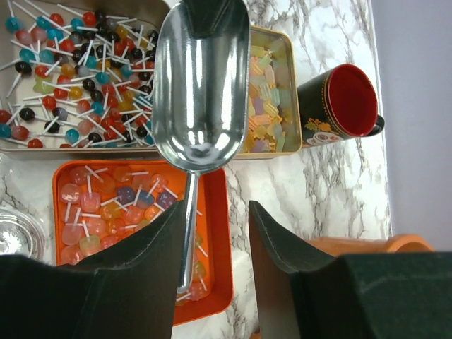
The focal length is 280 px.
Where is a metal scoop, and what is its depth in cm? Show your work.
Position in the image: (200, 118)
Edge pixels: (156, 144), (240, 147)
Size in pixels = √((240 − 156)² + (147 − 144)²) = 84 px
Real size ≈ 5.0 cm
Depth = focal length × real size ÷ size in pixels = 280 × 5.0 ÷ 84 = 16.7 cm
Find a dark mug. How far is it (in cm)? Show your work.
Position in the image: (337, 102)
Edge pixels: (299, 110), (376, 96)
Size in pixels = √((376 − 299)² + (110 − 96)²) = 78 px
Real size ≈ 11.5 cm
Depth = focal length × real size ÷ size in pixels = 280 × 11.5 ÷ 78 = 41.3 cm
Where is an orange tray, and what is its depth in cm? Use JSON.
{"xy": [212, 226], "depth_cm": 37.6}
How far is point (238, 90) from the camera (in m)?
0.162
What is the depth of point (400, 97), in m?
0.572
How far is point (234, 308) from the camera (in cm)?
39.4
